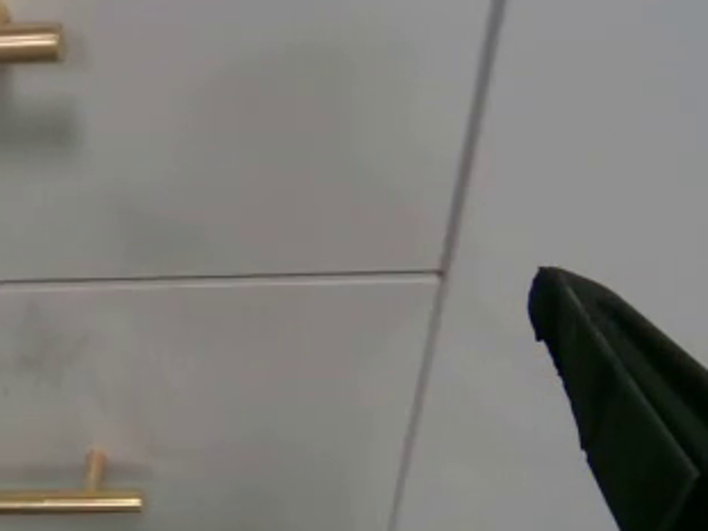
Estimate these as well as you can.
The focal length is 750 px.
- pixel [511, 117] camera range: 11.9 inches
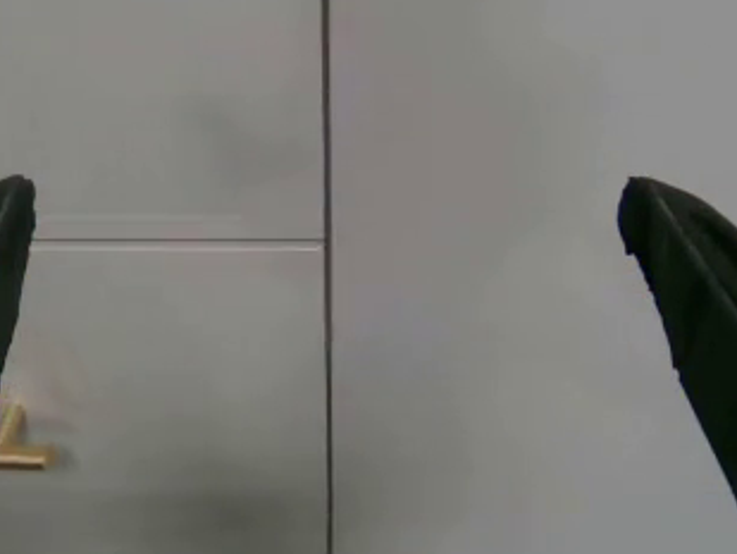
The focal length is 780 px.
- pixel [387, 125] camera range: 11.2 inches
